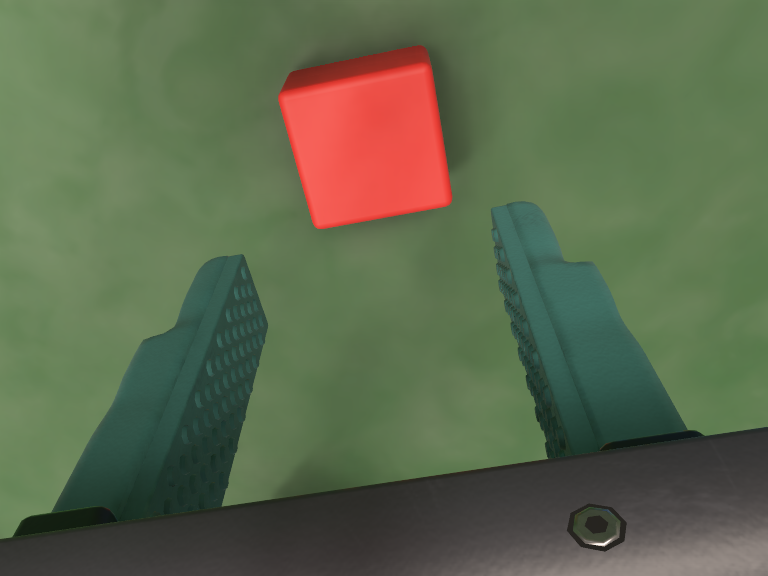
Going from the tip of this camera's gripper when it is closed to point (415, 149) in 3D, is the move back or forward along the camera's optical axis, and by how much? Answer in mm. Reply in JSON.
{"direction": "forward", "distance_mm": 71}

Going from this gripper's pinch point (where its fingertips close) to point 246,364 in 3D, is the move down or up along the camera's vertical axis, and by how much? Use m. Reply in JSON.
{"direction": "down", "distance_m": 0.020}

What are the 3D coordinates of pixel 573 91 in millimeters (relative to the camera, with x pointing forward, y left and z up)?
(244, -68, 70)

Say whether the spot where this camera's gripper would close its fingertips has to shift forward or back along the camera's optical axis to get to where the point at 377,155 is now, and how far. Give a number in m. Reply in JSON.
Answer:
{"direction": "forward", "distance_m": 0.072}

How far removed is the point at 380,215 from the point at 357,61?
0.052 metres

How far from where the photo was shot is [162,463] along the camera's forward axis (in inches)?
3.77

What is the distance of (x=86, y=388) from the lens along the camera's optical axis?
1.031ft

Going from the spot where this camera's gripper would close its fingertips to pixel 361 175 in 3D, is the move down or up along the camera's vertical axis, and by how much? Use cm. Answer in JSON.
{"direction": "up", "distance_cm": 3.3}

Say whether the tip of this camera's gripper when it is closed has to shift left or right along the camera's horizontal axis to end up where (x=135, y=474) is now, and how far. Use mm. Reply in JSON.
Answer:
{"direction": "left", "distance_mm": 32}

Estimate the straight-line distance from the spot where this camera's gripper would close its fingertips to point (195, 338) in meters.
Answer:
0.046

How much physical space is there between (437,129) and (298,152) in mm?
46

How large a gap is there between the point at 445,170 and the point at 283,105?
5.7 cm

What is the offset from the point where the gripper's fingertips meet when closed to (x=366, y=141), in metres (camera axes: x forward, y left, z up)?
(0.070, 0.003, 0.044)

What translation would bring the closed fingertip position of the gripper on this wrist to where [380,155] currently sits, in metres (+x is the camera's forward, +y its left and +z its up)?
(0.072, -0.001, 0.039)

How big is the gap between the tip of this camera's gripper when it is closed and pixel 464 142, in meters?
0.117

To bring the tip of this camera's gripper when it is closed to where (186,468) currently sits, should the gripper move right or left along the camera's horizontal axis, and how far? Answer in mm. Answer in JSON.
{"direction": "left", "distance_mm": 27}

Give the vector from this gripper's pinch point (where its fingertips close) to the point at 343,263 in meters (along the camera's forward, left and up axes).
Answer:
(0.127, 0.014, 0.006)

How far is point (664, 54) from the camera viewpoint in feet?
0.777

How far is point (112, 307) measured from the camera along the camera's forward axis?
29.1 centimetres

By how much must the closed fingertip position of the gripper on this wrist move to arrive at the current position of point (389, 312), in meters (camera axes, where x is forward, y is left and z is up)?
(0.140, -0.005, -0.015)
